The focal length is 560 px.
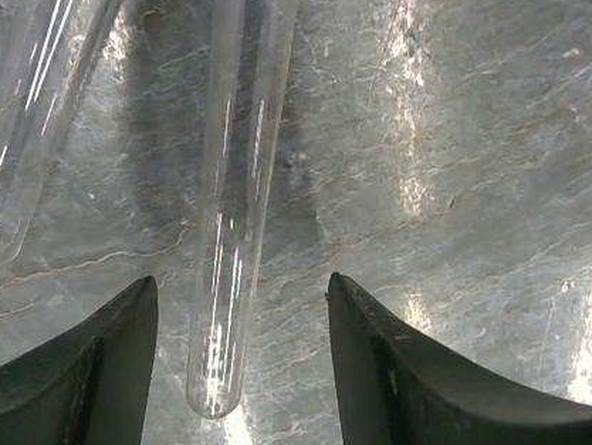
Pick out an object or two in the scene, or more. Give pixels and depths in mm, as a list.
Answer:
- grey marbled tabletop [524,93]: 145 mm

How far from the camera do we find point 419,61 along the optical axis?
139 mm

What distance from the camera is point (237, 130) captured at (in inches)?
5.63

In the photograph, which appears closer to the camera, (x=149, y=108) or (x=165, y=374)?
(x=149, y=108)

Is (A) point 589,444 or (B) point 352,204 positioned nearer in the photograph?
(A) point 589,444

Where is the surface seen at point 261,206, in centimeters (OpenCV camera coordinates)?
(-1.0, -0.4, 15.5)

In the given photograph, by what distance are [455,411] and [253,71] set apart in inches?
3.75

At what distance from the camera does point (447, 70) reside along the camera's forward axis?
5.53 inches

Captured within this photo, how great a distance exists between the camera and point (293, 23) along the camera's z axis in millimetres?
131

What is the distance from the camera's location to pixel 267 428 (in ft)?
0.658

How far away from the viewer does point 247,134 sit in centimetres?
14.4

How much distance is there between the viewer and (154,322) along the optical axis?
142 millimetres

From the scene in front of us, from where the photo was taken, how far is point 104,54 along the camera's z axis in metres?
0.130

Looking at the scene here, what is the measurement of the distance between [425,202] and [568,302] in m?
0.062

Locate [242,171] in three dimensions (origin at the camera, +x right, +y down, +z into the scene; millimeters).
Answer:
(-15, -14, 149)

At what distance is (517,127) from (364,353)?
80 millimetres

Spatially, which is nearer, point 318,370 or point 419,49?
point 419,49

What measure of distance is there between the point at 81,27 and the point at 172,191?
47mm
